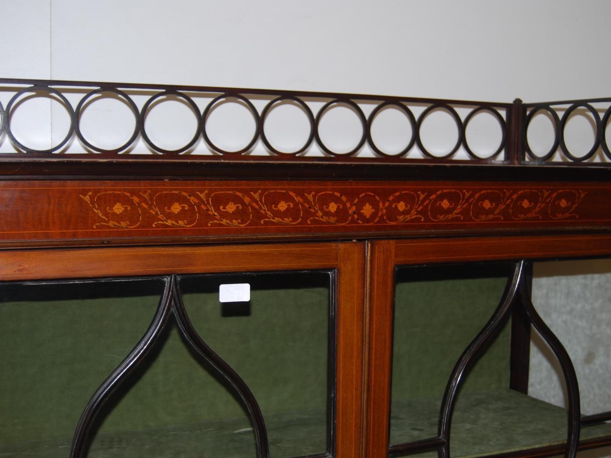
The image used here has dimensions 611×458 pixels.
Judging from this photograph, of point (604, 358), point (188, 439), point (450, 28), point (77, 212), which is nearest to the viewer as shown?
point (77, 212)

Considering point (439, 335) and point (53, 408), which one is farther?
point (439, 335)

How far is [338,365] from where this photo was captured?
76 centimetres

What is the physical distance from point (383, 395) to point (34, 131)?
59cm

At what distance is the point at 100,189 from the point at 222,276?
0.53ft

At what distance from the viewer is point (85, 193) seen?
0.66 meters

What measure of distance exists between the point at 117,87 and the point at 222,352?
396mm

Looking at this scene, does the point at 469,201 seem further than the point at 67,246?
Yes

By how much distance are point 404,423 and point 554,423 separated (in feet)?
0.79

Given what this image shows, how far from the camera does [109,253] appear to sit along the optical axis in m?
0.67

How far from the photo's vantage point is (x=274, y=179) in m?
0.72

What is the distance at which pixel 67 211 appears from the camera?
652 mm

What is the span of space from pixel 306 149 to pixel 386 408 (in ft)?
1.43

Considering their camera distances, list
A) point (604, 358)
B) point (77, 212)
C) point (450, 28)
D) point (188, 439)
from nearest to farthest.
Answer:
point (77, 212)
point (188, 439)
point (604, 358)
point (450, 28)

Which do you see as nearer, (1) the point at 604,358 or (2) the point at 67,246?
(2) the point at 67,246

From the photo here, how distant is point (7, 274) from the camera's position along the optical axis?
64 cm

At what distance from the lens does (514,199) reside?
0.83 metres

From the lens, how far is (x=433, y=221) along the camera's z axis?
79 cm

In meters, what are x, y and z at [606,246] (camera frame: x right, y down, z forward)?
(0.42, 0.02, 0.89)

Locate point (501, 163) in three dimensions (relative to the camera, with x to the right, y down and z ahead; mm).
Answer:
(351, -118, 1147)

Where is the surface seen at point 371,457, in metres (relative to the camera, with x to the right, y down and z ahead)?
(0.08, 0.28, 0.78)

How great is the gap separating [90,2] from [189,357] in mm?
519

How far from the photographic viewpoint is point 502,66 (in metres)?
1.17
